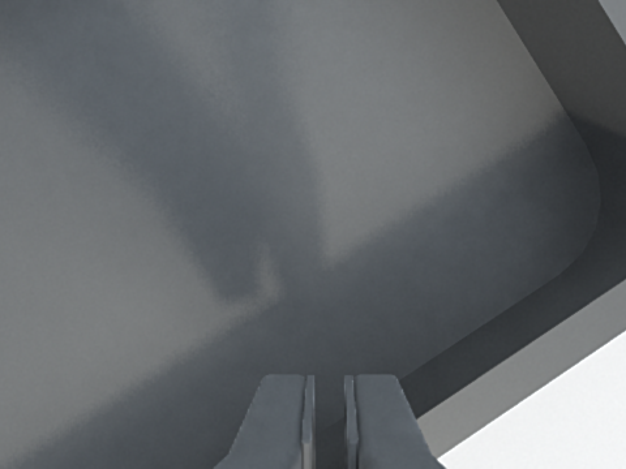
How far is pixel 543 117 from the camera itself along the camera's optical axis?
0.176 metres

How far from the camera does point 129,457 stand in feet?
0.534

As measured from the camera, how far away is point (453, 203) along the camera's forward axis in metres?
0.173

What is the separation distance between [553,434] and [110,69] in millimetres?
122

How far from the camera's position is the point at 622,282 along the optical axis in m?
0.141

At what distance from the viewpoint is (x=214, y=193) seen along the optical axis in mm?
168

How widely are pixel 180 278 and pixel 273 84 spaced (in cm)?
4.5

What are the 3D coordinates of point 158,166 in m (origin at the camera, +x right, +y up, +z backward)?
(-0.032, 0.014, -0.167)

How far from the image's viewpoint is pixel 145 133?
167 millimetres

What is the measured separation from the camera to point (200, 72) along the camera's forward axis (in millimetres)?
169

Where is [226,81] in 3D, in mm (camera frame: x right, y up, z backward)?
(-18, 32, -169)

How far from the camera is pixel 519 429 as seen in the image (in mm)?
175

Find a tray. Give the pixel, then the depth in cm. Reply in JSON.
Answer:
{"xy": [277, 214], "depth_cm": 16.9}

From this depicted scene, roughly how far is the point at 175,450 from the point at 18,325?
4.0cm

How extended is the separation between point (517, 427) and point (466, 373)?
38 mm
